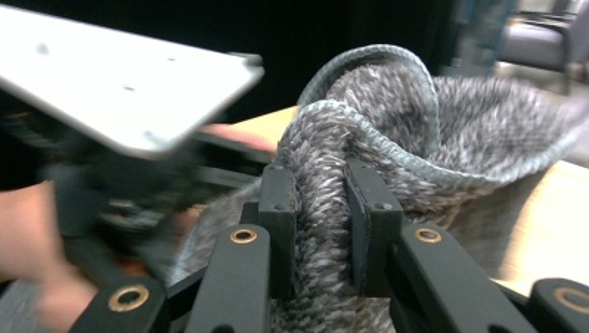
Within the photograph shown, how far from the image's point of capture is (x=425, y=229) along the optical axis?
2.84 inches

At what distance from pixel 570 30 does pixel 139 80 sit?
3259mm

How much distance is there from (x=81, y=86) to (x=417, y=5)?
4.646 feet

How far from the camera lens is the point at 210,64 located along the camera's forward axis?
10.8cm

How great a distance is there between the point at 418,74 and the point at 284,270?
0.318 ft

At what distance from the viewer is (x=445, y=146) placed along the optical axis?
12.6 cm

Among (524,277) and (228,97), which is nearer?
(228,97)

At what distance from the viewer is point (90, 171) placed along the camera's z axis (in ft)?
0.360

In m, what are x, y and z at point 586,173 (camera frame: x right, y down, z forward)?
(0.388, 0.009, 0.428)

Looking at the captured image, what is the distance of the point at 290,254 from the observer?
7.5 cm

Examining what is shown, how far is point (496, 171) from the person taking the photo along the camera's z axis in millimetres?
105

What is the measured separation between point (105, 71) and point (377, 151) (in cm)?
8.1

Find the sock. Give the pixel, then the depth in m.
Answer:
[391,115], 0.123 m

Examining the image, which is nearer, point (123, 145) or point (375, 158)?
point (123, 145)

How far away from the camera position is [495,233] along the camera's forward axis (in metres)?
0.113

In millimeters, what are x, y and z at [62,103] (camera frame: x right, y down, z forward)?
(-58, -16, 79)

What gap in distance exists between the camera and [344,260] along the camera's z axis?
83 mm

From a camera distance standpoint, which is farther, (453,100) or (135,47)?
(453,100)
